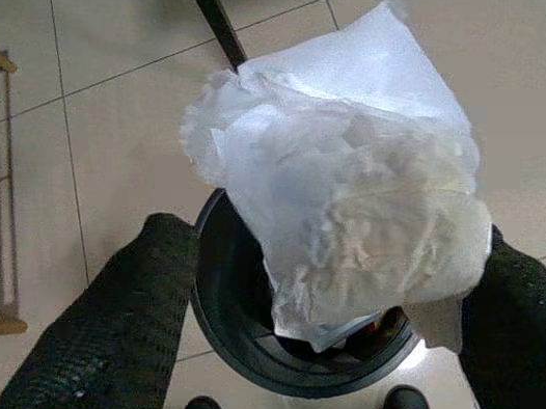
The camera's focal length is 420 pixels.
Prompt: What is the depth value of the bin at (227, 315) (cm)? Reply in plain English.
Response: 49.3 cm, roughly.

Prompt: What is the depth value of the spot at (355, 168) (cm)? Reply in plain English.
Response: 7.0 cm, roughly.

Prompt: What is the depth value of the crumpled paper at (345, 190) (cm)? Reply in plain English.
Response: 6.8 cm, roughly.

